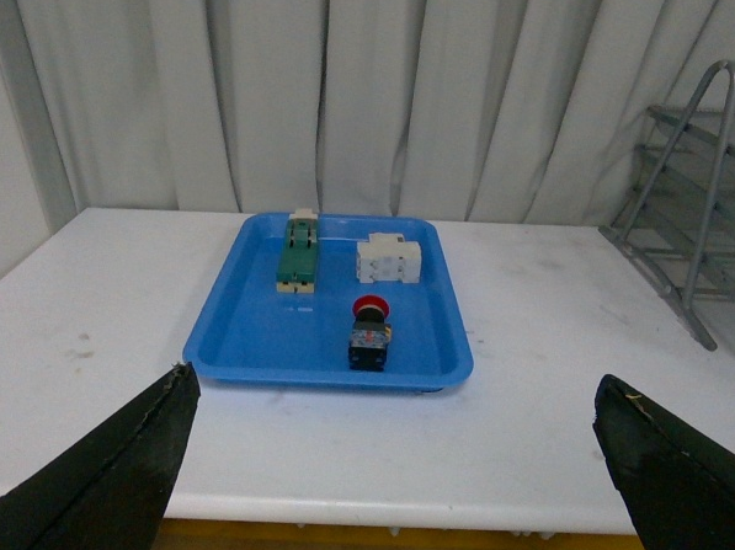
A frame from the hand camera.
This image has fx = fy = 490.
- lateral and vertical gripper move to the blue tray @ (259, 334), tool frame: 9.8 cm left and 24.9 cm down
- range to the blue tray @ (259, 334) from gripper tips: 42.8 cm
